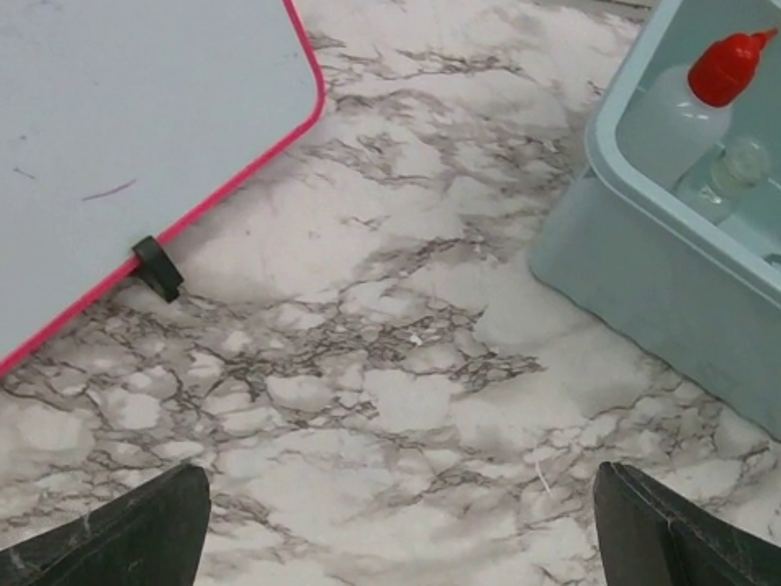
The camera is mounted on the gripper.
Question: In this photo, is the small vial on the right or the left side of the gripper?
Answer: right

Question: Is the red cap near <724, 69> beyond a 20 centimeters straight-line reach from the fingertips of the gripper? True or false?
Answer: True

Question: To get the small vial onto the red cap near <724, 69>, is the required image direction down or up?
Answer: up

